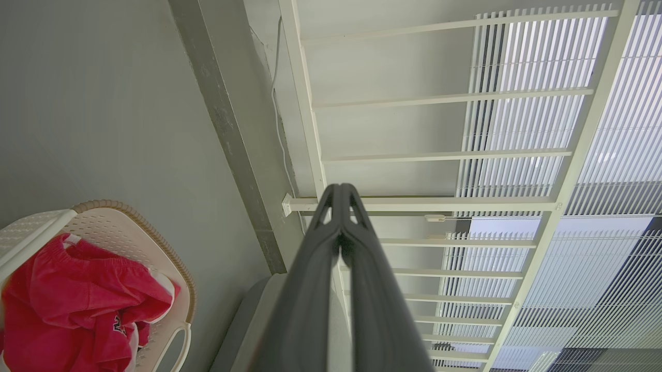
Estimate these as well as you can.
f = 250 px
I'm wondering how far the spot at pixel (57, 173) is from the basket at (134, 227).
16.1 centimetres.
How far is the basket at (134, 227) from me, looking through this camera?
33.7 centimetres.
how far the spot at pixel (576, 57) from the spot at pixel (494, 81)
22.8 centimetres.
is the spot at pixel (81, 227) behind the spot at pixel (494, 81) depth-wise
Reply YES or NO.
NO.
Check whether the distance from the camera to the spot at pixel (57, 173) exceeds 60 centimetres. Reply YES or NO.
NO.
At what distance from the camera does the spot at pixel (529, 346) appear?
140.6 centimetres.
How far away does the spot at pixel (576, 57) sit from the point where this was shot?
68.5 centimetres.
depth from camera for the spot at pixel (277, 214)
96.3 centimetres.
